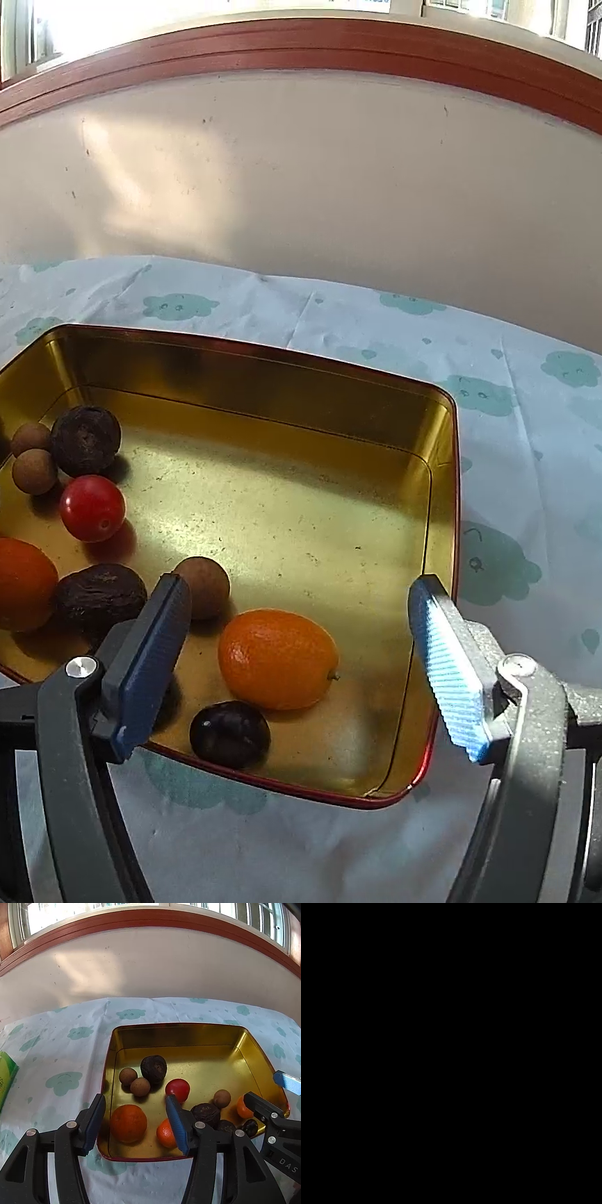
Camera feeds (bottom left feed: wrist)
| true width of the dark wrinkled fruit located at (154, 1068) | 0.037 m |
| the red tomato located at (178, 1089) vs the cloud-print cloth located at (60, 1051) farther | the cloud-print cloth |
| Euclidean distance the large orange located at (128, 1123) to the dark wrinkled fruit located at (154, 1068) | 0.080 m |
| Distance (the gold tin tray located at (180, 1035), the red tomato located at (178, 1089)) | 0.099 m |
